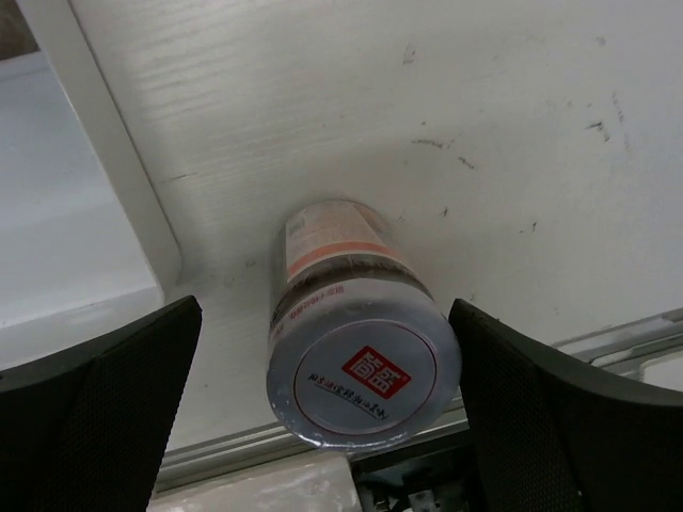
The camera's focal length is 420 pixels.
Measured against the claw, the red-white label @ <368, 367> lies right.
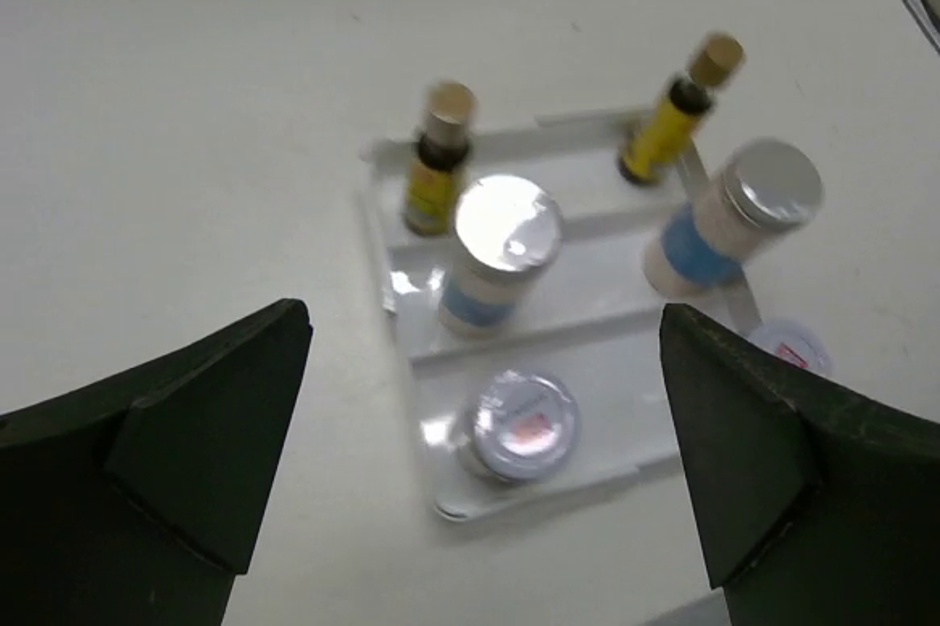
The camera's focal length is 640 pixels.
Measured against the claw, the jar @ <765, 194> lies right.
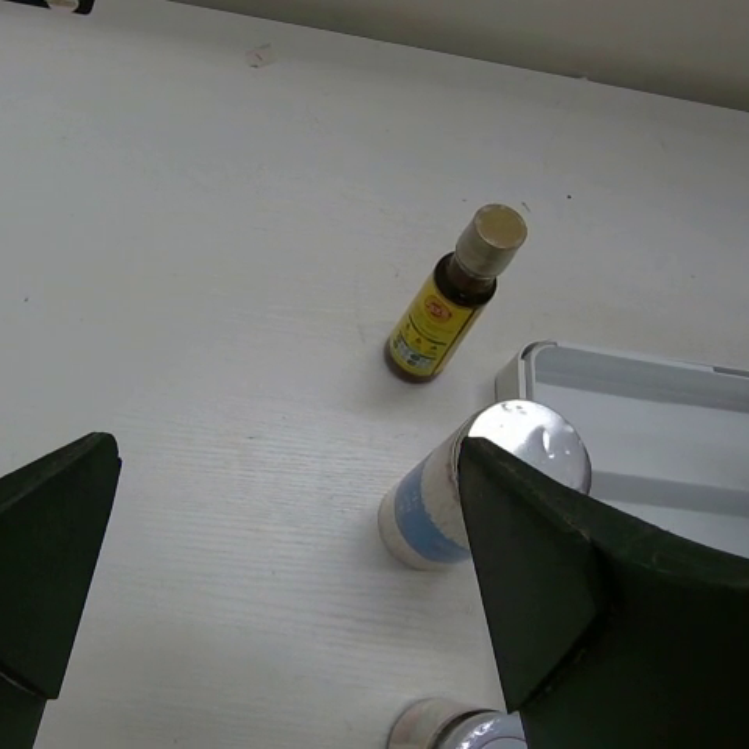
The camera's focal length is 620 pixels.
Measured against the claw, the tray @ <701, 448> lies right.
